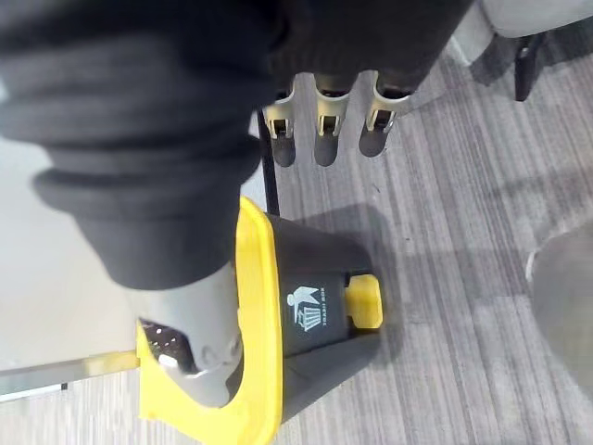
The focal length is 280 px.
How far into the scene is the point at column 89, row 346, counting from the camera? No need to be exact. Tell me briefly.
48 centimetres from the camera.
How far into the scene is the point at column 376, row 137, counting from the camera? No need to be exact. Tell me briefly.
16 centimetres from the camera.
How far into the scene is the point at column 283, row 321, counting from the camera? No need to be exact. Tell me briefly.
37 centimetres from the camera.
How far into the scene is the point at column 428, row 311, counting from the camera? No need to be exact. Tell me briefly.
59 centimetres from the camera.
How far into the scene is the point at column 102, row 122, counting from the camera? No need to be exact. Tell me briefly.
4 centimetres from the camera.
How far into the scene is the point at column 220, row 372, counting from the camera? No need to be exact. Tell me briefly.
7 centimetres from the camera.
